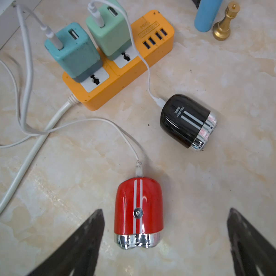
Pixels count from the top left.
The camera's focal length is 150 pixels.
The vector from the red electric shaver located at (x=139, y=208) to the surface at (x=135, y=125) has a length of 4.1 in.
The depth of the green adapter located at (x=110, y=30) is 6.6 in.
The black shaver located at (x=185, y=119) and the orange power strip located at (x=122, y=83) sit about 4.1 in from each other.
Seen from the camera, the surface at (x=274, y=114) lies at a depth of 8.2 in.
